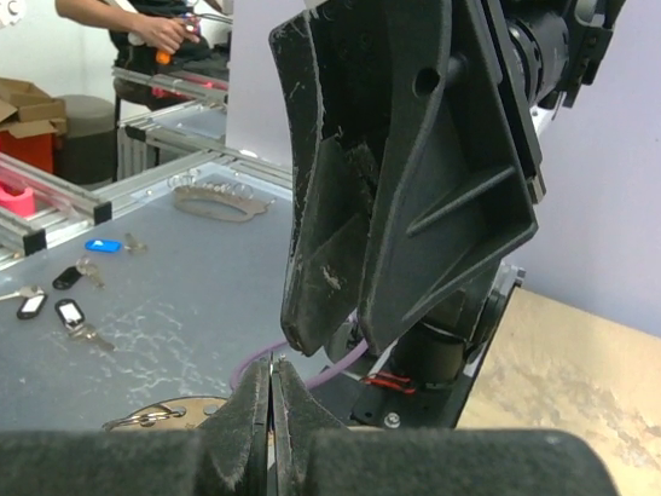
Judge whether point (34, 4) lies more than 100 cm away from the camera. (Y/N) Y
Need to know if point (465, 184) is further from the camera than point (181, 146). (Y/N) N
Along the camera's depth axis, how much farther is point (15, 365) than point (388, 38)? 28.0 cm
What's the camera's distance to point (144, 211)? 74.4 cm
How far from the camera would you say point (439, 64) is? 16.0 cm
